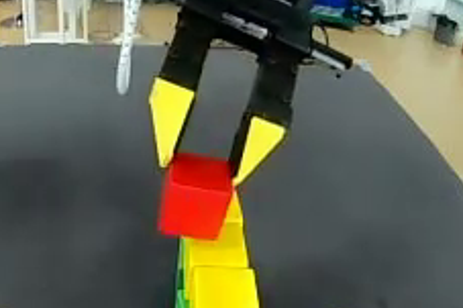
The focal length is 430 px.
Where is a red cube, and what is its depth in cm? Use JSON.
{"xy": [198, 184], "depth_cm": 20.1}
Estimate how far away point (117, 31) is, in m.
3.170
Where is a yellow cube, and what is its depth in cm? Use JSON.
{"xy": [221, 292], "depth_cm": 19.6}
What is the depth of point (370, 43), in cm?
348.0
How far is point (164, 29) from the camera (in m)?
3.245
